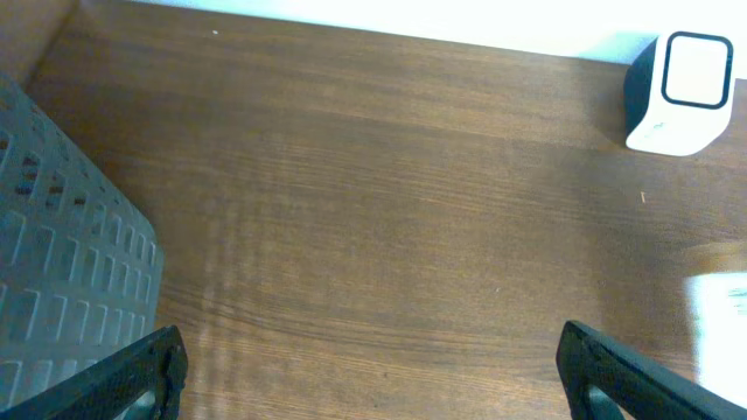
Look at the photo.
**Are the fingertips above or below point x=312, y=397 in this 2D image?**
above

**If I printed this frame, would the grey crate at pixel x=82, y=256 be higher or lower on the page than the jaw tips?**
higher

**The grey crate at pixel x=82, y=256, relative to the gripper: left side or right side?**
left

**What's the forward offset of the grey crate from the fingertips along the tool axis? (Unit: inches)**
6.0 inches

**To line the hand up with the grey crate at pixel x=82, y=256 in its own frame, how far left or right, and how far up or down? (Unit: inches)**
8.1 inches left, 2.9 inches down

